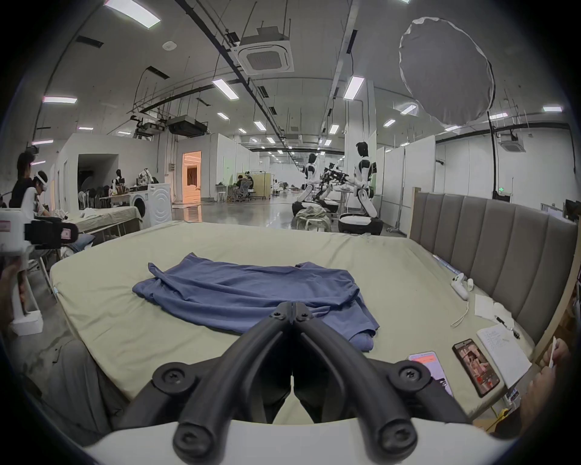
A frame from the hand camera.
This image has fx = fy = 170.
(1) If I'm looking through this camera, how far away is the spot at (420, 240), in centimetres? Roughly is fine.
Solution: 90 cm.
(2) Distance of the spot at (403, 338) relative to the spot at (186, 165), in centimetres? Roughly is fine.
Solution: 914 cm.
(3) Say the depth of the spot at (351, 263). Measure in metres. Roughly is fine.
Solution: 0.66 m.
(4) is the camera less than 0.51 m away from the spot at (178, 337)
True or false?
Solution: True.
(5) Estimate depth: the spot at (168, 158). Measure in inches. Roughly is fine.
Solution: 240 in.
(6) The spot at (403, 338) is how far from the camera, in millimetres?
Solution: 278 mm.
